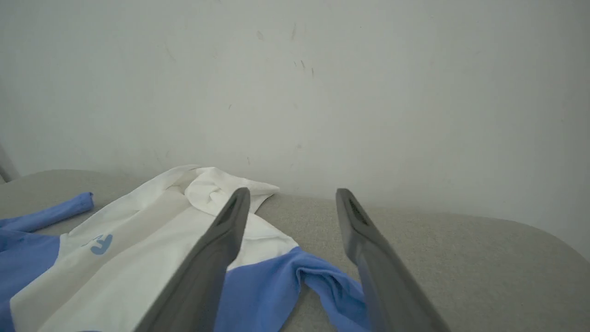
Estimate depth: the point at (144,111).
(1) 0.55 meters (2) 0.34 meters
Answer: 1
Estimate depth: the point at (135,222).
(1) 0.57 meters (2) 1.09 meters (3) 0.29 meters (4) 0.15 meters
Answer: 3
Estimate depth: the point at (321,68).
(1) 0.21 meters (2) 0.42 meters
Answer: 2
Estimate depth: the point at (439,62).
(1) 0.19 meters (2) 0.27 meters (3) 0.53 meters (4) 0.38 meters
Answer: 4
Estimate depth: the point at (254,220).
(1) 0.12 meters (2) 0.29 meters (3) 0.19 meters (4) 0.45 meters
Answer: 2
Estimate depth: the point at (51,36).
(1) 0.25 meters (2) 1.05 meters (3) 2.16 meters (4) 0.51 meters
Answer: 4
